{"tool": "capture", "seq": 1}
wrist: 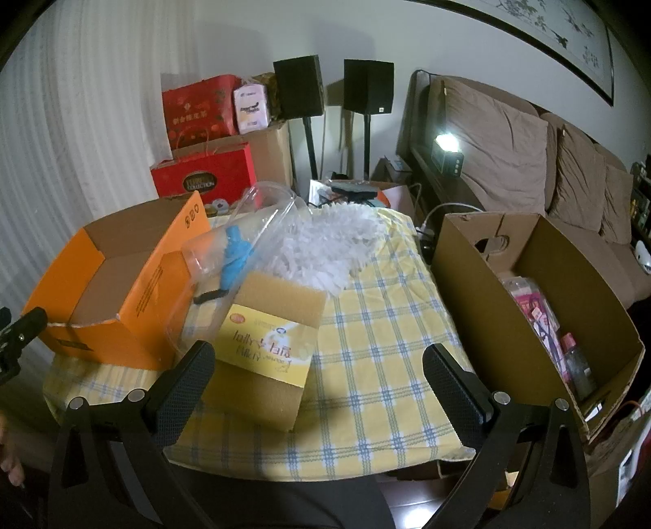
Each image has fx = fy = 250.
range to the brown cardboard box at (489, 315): 23.1 cm
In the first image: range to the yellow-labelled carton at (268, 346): 17.3 cm
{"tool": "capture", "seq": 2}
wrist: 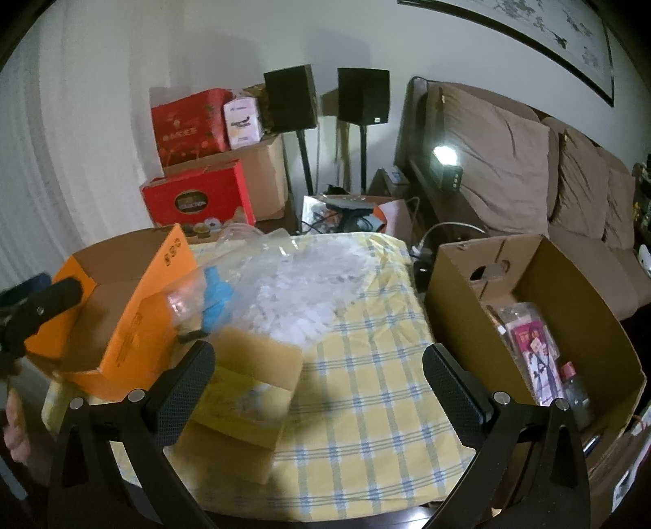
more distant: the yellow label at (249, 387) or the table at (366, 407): The table
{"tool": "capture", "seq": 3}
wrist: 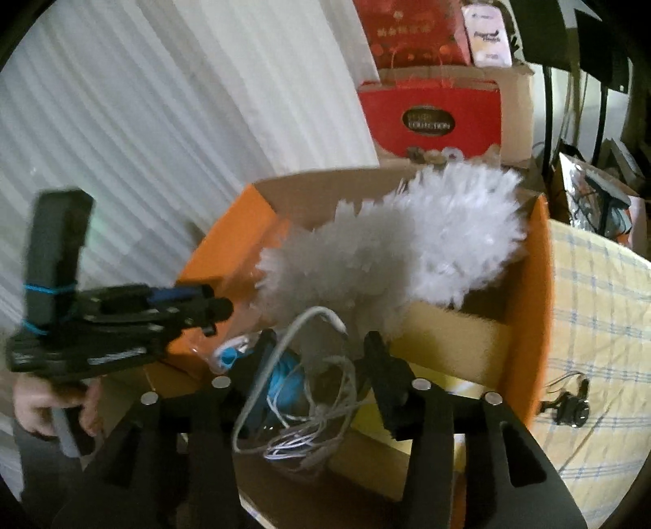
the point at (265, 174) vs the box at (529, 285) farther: The point at (265, 174)
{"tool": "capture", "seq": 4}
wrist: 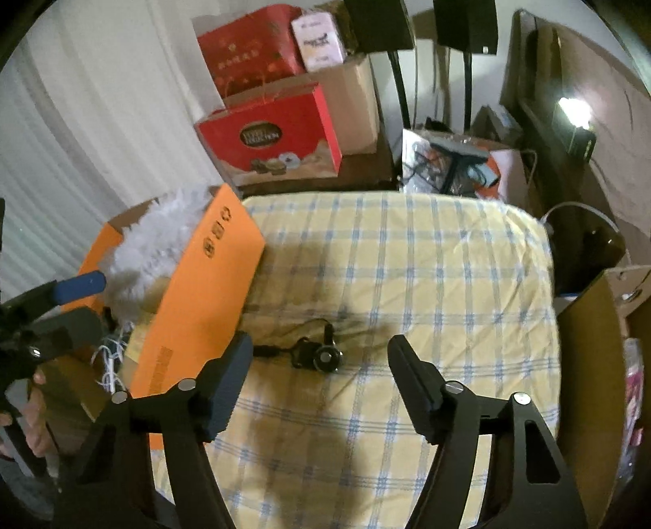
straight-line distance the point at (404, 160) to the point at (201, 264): 49.1 cm
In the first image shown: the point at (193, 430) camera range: 17.4 cm
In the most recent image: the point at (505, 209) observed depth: 23.1 cm
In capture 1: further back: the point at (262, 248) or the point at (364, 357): The point at (262, 248)
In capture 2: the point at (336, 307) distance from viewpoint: 28.6 cm
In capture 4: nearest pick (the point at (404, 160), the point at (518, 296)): The point at (518, 296)
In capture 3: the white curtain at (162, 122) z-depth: 24.6 cm
